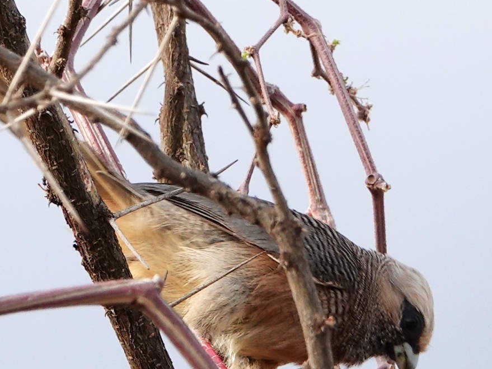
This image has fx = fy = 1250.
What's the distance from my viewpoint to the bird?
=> 14.9 in
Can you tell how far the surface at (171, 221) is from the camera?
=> 15.4 in
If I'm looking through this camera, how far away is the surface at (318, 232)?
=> 15.5 in
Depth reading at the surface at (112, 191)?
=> 14.3 in
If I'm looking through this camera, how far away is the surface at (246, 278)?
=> 15.0 in
